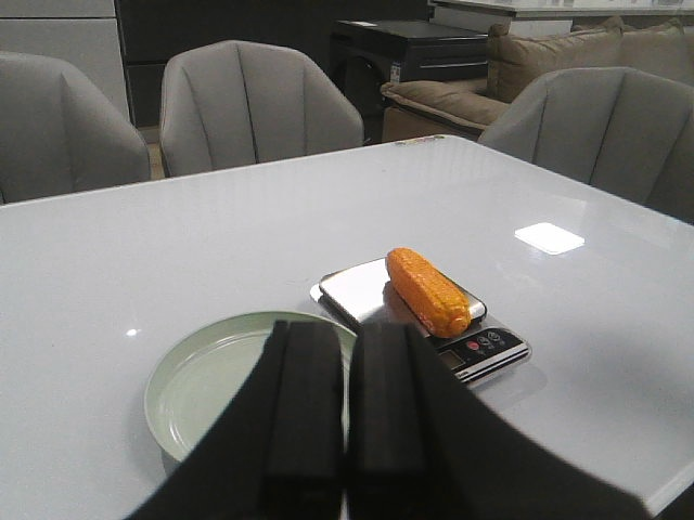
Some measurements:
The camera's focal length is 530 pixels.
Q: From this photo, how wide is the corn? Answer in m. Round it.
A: 0.04 m
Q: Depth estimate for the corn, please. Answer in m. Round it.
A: 0.49 m
